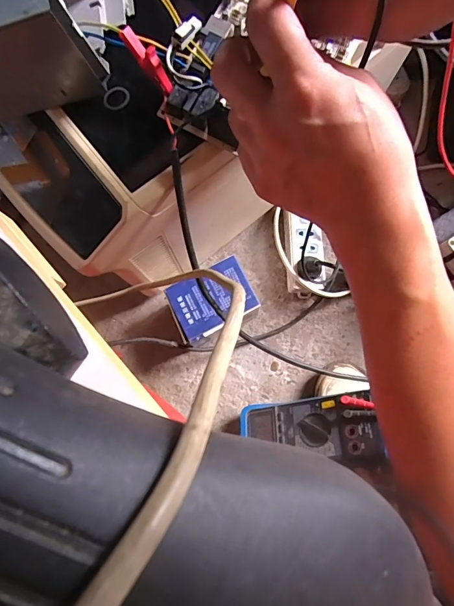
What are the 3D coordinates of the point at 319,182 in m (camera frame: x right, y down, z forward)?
(0.052, -0.067, 0.212)

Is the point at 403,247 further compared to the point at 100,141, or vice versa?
the point at 100,141

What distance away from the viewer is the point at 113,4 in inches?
13.56

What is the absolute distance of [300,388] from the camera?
0.58 meters

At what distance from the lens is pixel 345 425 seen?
47.5 centimetres

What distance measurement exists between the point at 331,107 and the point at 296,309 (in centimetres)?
43.6

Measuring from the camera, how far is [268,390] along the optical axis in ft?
1.93

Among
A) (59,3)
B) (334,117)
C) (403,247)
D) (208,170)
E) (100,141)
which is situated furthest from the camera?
(100,141)

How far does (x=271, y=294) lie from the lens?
1.998 feet

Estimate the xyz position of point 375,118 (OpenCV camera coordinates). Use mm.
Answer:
(75, -93, 190)

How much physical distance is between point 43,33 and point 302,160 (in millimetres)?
206

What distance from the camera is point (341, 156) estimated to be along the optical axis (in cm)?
19.7

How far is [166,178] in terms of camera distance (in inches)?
12.69

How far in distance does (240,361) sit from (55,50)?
44.8cm

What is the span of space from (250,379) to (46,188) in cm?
60.6

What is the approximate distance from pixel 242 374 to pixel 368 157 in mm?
442

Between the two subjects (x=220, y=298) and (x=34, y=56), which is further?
(x=220, y=298)

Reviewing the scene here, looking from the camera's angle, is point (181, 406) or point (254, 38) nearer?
point (254, 38)

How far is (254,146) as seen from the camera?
0.22 meters

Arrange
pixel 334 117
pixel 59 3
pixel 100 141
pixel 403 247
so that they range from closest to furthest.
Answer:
pixel 334 117
pixel 403 247
pixel 59 3
pixel 100 141

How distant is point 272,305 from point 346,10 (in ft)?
1.42

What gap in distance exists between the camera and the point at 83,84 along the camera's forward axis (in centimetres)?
31.2

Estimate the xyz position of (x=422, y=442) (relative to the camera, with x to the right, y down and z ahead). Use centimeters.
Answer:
(11.3, 8.0, 21.7)
